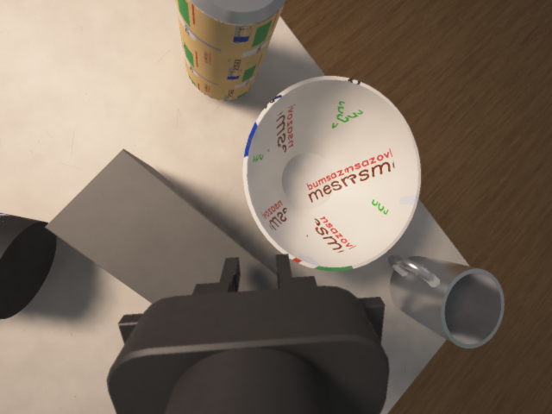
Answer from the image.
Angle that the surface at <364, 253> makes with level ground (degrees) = 73 deg
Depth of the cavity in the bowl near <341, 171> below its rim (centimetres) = 7 cm
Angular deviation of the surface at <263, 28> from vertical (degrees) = 0 deg
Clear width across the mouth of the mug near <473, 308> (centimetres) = 7 cm
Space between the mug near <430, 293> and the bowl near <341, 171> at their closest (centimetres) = 4 cm
